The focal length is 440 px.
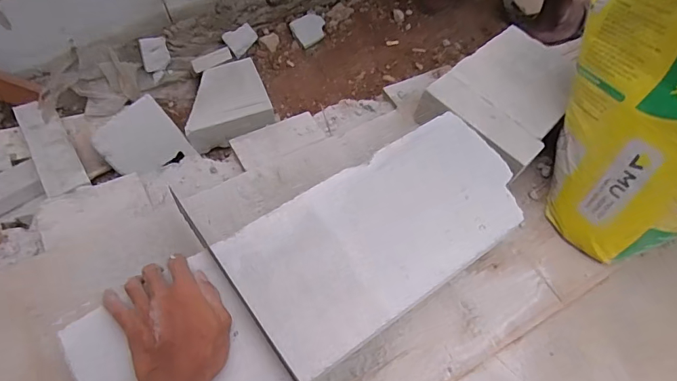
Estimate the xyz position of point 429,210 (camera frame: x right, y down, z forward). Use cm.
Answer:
(11.6, 2.6, 57.7)

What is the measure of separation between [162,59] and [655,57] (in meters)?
0.914

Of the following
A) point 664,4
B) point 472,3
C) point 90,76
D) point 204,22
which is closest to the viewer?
point 664,4

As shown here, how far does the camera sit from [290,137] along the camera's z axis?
2.338 feet

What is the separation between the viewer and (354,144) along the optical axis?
71.4cm

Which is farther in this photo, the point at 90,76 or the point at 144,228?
the point at 90,76

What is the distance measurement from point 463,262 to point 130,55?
33.53 inches

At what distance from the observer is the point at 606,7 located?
603 mm

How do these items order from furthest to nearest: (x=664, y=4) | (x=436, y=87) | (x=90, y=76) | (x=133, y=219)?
1. (x=90, y=76)
2. (x=436, y=87)
3. (x=133, y=219)
4. (x=664, y=4)

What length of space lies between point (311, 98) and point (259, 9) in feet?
0.846

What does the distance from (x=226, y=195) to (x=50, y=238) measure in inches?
9.43

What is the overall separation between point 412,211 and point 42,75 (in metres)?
0.825

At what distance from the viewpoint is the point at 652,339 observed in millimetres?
614

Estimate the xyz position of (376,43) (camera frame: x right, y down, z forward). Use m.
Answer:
(0.091, -0.360, 1.102)

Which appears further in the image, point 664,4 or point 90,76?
point 90,76

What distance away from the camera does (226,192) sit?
2.094 feet

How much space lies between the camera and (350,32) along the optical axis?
1107mm

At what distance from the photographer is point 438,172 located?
609 mm

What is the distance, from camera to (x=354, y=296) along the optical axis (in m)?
0.508

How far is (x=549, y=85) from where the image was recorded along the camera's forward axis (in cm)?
71.9

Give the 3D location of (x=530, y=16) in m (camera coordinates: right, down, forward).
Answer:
(0.469, -0.424, 1.118)

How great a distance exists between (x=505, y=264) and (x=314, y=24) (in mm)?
741

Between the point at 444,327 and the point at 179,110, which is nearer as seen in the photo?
the point at 444,327
